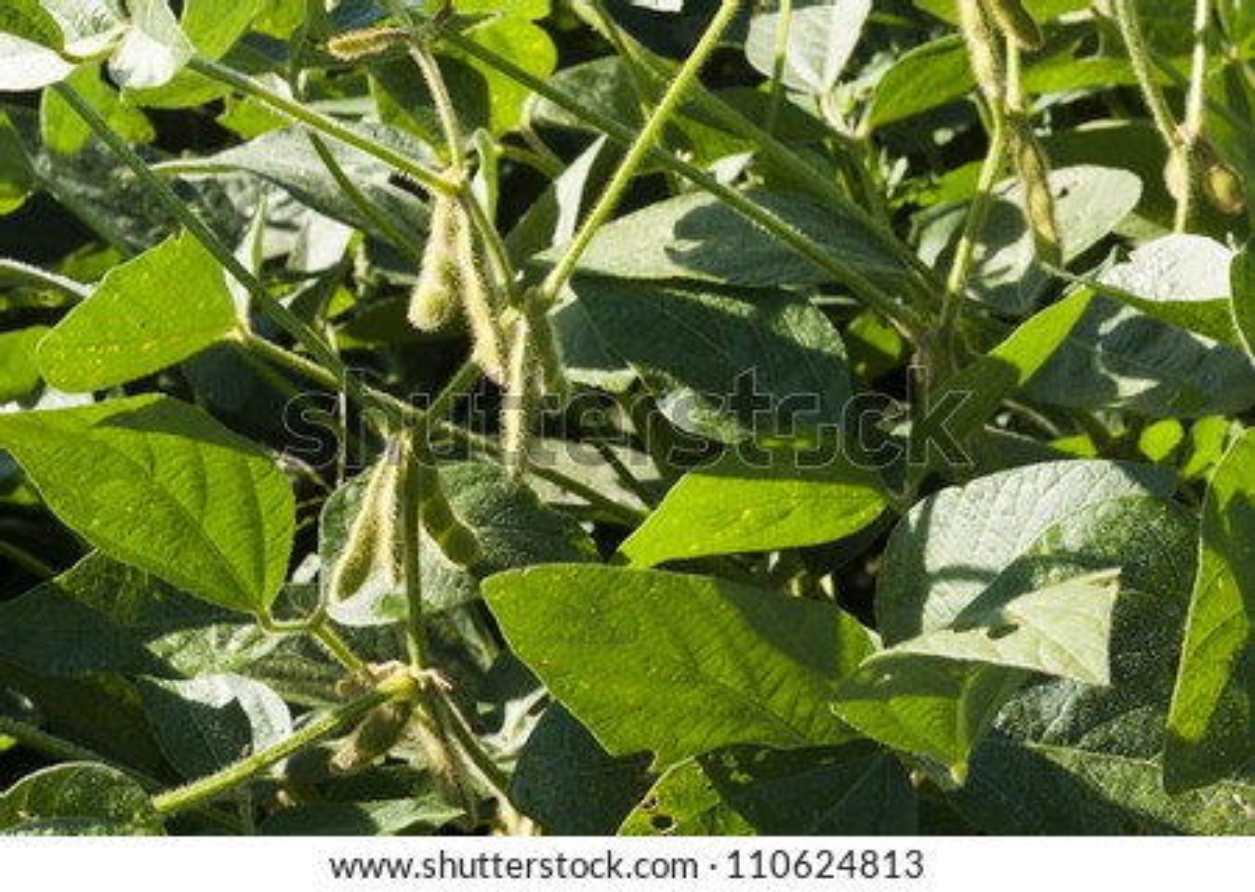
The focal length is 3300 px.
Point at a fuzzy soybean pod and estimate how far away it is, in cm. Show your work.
Location: (520, 397)
Endpoints: (514, 478), (525, 316)
Size in pixels = √((525 - 514)² + (478 - 316)²) = 162 px
Actual size ≈ 4.4 cm
Depth = focal length · actual size / size in pixels = 3300 · 4.4 / 162 = 89.6 cm
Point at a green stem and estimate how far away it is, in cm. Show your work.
Location: (723, 193)
Endpoints: (450, 32), (924, 327)
Size in pixels = √((924 - 450)² + (327 - 32)²) = 558 px
Actual size ≈ 16.8 cm
Depth = focal length · actual size / size in pixels = 3300 · 16.8 / 558 = 99.4 cm
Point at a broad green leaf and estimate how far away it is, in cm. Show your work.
Location: (679, 656)
Endpoints: (497, 620), (835, 687)
Size in pixels = √((835 - 497)² + (687 - 620)²) = 345 px
Actual size ≈ 9.0 cm
Depth = focal length · actual size / size in pixels = 3300 · 9.0 / 345 = 86.1 cm
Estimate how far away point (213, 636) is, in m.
0.99
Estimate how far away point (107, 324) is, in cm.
93.6
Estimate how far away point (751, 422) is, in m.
0.97
